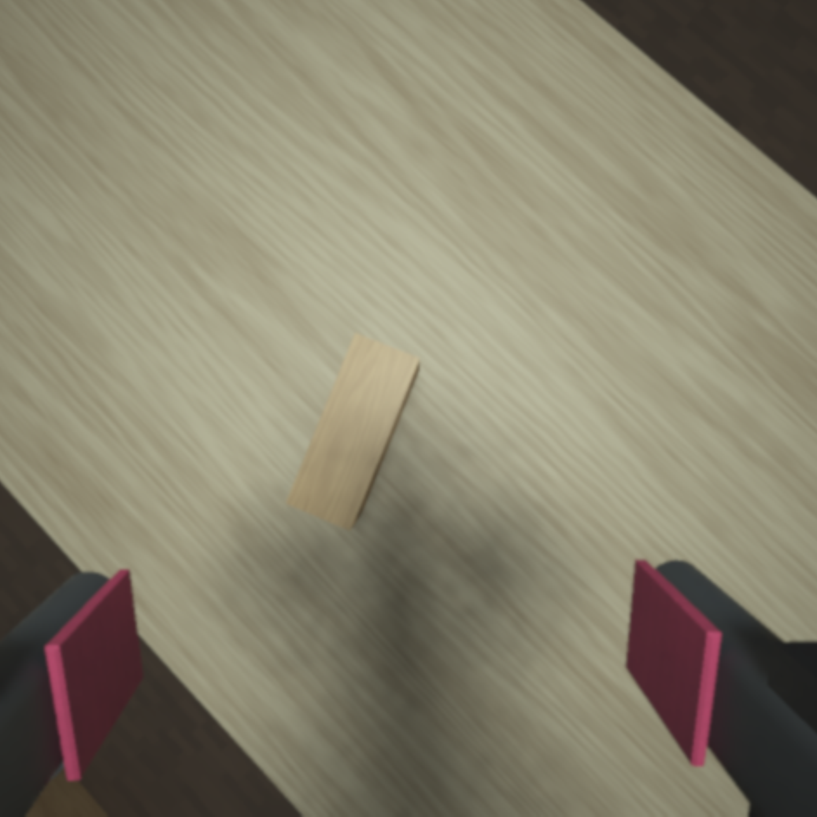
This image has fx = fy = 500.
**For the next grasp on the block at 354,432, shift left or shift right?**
From what I can see, left.

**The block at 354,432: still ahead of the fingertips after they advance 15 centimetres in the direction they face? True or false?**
true

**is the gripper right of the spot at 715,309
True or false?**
false

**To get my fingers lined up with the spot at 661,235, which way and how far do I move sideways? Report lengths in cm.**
20.2 centimetres to the right.

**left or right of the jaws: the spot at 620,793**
The spot at 620,793? right.

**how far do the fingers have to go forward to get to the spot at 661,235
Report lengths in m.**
Around 0.287 metres to go.

